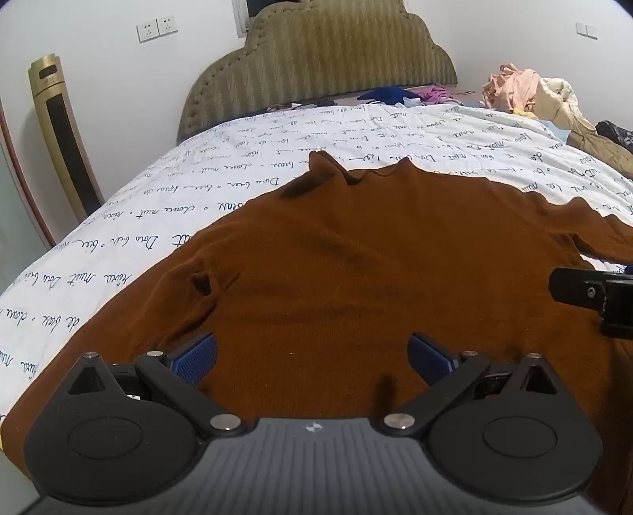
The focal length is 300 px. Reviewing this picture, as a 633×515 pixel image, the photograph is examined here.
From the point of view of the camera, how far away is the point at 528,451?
40 mm

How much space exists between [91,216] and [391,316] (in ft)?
1.828

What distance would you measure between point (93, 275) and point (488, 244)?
1.435 ft

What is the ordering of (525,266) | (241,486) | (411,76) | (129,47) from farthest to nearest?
(411,76) > (129,47) > (525,266) > (241,486)

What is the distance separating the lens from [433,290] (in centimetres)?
21.9

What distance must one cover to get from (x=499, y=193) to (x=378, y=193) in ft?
0.560

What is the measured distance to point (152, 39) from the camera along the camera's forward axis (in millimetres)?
814

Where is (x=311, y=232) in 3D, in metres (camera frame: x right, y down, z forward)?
(-0.002, -0.030, 0.287)

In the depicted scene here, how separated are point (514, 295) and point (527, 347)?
0.171 ft

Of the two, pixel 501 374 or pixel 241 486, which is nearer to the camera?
pixel 241 486

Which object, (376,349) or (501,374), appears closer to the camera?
(501,374)

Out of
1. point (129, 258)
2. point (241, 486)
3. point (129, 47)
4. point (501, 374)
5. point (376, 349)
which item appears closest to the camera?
point (241, 486)

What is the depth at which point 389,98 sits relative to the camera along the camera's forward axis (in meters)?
1.098

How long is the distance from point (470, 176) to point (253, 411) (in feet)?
1.386

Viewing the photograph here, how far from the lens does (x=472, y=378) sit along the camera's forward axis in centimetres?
7.5

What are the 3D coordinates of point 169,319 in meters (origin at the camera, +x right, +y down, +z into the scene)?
(-0.113, 0.044, 0.212)

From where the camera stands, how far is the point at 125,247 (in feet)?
1.042

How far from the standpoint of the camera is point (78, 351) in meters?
0.193

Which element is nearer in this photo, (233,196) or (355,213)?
(355,213)

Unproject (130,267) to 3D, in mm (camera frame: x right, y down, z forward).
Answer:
(-208, 4, 293)

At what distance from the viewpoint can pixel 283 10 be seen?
1.002 m

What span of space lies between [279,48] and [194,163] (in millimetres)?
990

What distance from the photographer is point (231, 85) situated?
108.4cm
